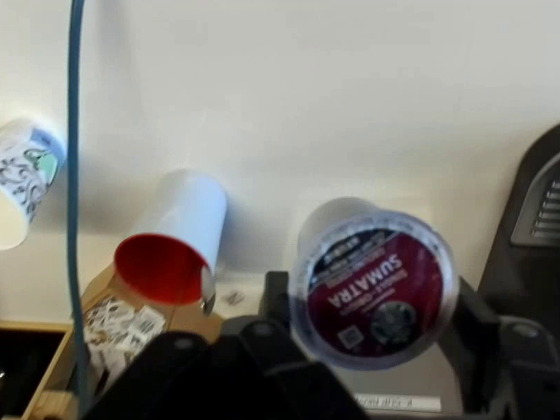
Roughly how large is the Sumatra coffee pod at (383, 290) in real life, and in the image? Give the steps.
Actual size ≈ 4.8 cm
Endpoints: (293, 268), (453, 308)
Apparent size = √((453 − 293)² + (308 − 268)²) = 165 px
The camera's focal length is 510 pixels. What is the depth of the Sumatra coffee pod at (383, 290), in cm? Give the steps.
Distance = focal length × actual size / apparent size = 510 × 4.8 / 165 = 14.8 cm
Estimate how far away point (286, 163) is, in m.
0.491
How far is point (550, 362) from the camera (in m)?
0.112
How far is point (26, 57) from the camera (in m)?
0.451
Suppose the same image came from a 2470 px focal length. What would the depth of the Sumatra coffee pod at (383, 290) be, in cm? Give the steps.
Distance = focal length × actual size / apparent size = 2470 × 4.8 / 165 = 71.9 cm
